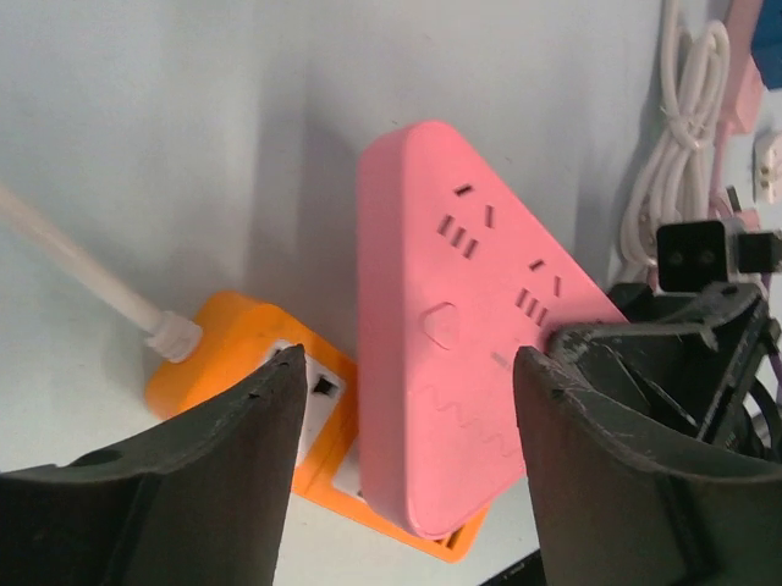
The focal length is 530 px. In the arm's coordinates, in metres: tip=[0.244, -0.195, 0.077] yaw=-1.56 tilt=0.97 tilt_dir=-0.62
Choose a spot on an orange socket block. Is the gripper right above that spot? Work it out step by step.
Orange socket block: pixel (248, 329)
Where the gripper would land: (372, 349)
Gap right in the image: about -0.029 m
Gap up in the image: about 0.006 m
Image right, in the arm's axes = (cos(yaw), sin(yaw)) = (cos(-1.56), sin(-1.56)) = (0.011, -1.000)
Image up, in the arm's axes = (-sin(yaw), cos(yaw)) = (1.000, 0.011)
Move = gap right * image right + gap up * image up = -0.029 * (0.011, -1.000) + 0.006 * (1.000, 0.011) = (0.006, 0.029) m
Goal = tip + move = (0.244, -0.195) + (0.006, 0.029) = (0.250, -0.166) m
Distance to move = sqrt(0.006^2 + 0.029^2) = 0.030 m
Lined up (within 0.02 m)? 0.030 >= 0.02, so no
